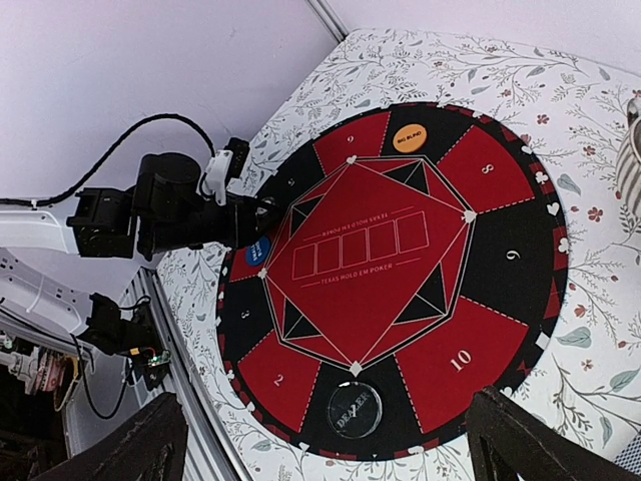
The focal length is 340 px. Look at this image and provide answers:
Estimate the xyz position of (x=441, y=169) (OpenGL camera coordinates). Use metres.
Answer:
(0.144, 0.083, -0.391)

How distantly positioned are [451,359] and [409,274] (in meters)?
0.104

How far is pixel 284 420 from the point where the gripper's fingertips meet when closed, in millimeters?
311

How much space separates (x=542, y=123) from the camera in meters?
0.336

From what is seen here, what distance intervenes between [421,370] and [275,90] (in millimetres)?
656

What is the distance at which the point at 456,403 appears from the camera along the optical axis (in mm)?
270

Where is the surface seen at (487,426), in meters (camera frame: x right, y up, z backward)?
(0.049, -0.056, -0.082)

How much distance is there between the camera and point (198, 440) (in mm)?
412

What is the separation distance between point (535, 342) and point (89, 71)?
77.8 centimetres

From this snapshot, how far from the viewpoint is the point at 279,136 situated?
629 millimetres

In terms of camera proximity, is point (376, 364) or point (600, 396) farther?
point (376, 364)

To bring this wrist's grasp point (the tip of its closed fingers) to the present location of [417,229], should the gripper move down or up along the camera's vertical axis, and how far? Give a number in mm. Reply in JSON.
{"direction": "up", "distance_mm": 62}

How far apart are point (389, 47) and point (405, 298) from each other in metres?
0.483

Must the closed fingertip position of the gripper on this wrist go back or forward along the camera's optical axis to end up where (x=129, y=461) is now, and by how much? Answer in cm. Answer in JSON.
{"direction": "back", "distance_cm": 3.1}

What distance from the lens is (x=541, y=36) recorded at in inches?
14.17

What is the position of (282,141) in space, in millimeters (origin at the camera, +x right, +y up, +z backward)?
(-72, 179, -612)

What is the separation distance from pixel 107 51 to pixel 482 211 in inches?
26.42

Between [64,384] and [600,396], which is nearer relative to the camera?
[600,396]

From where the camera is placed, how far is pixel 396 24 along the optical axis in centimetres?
57.9

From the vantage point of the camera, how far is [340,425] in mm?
318

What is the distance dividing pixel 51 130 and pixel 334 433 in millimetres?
692

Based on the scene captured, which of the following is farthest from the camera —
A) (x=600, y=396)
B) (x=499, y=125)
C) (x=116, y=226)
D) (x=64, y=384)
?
(x=64, y=384)

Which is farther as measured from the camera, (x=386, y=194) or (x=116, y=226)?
(x=386, y=194)

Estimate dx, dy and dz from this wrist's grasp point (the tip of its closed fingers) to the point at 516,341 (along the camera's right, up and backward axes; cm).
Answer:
(17.3, -4.0, -17.1)

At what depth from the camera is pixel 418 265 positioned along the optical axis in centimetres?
35.6

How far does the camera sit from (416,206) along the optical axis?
389mm

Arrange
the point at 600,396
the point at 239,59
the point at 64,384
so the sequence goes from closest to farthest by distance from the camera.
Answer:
the point at 600,396, the point at 239,59, the point at 64,384
